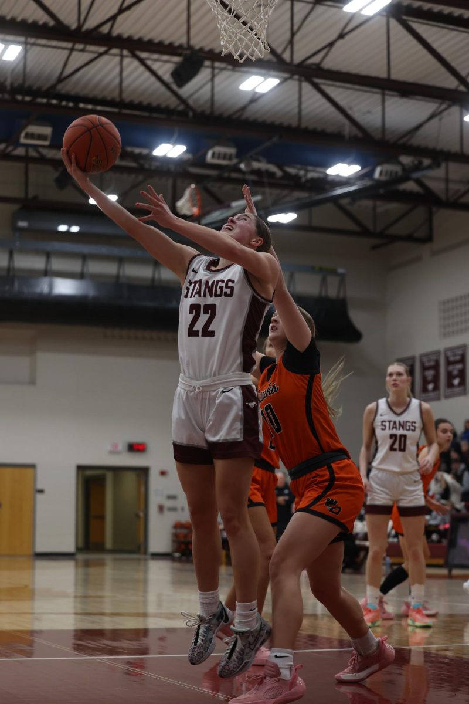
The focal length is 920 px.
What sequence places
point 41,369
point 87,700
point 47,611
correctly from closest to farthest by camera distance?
1. point 87,700
2. point 47,611
3. point 41,369

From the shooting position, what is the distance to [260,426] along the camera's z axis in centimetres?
436

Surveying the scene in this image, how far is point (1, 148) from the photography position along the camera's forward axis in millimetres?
22578

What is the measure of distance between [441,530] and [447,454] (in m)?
3.04

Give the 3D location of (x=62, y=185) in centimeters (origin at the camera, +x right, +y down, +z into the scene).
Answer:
(-407, -393, 2167)

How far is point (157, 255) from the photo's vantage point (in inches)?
182

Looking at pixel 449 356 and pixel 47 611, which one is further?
pixel 449 356

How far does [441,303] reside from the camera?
2520cm

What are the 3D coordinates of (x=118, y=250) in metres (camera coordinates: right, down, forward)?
(-3.06, -2.69, 24.19)

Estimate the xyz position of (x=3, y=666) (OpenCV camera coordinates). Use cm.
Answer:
(-122, 166, 485)

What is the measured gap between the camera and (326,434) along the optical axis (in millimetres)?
4473

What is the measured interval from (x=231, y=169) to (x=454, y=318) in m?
7.55

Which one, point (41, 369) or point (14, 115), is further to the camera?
point (41, 369)

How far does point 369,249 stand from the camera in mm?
28031

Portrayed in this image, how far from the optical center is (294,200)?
2219 centimetres

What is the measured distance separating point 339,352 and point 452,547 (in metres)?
11.8

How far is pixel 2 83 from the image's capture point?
18031 millimetres

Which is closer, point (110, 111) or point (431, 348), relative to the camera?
point (110, 111)

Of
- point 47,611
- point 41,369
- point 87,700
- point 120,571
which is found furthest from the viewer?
point 41,369

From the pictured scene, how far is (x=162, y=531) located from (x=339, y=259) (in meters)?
9.58

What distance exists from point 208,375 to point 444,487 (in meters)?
13.0

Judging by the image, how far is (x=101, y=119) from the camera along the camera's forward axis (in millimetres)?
4652

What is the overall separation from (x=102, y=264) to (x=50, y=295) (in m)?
2.62
